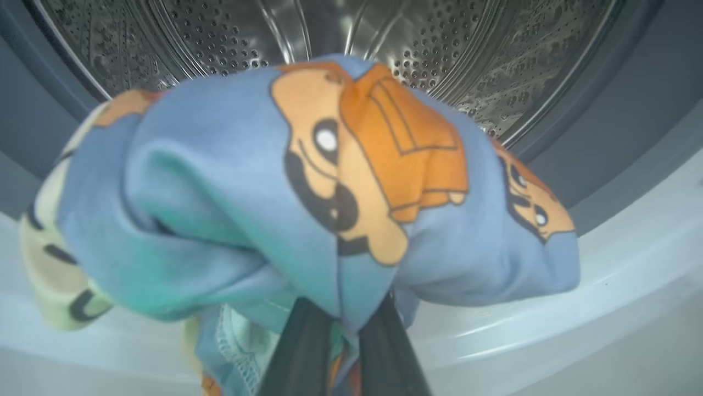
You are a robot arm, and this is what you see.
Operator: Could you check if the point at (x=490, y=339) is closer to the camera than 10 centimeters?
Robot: No
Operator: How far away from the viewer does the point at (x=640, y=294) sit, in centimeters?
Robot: Around 15.4 centimeters
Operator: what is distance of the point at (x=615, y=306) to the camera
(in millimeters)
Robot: Around 161 millimeters
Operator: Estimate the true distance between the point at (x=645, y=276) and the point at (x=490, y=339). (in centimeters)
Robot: Around 10.0 centimeters
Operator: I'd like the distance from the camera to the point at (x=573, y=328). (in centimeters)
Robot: Around 17.2 centimeters
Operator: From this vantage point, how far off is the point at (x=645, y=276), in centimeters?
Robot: Around 15.0 centimeters
